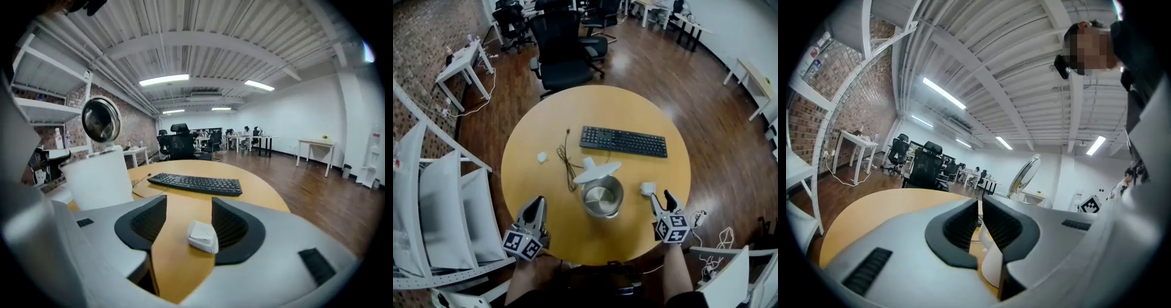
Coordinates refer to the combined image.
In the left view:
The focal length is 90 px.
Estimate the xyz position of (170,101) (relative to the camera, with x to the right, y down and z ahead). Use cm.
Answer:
(-100.4, -245.2, 392.4)

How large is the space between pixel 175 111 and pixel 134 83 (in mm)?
2432

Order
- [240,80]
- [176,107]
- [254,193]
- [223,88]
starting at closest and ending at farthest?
1. [254,193]
2. [240,80]
3. [223,88]
4. [176,107]

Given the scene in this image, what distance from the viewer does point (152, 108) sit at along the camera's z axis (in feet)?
12.943

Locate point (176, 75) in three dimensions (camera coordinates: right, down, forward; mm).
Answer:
(-317, -1656, 1545)

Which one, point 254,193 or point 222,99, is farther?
point 222,99

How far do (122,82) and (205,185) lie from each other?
2.738 metres

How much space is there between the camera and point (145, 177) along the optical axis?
1.713ft

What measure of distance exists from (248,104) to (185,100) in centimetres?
321.1

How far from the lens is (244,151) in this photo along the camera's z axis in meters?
3.676

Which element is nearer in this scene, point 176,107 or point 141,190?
point 141,190

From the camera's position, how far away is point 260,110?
10.710 feet

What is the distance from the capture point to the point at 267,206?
0.210 m

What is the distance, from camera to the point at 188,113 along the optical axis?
4.830m

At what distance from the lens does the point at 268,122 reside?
2.960m

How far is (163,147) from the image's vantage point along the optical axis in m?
3.114

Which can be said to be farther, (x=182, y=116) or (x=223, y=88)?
(x=182, y=116)

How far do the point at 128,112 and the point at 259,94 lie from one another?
5258 mm

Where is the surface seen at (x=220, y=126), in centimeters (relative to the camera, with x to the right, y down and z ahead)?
(172.2, -156.4, 504.1)

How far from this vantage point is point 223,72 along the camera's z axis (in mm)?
2137

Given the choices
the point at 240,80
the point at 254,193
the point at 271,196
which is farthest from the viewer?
the point at 240,80

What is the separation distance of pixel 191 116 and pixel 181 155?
12.587 ft

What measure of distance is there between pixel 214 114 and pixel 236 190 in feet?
17.480
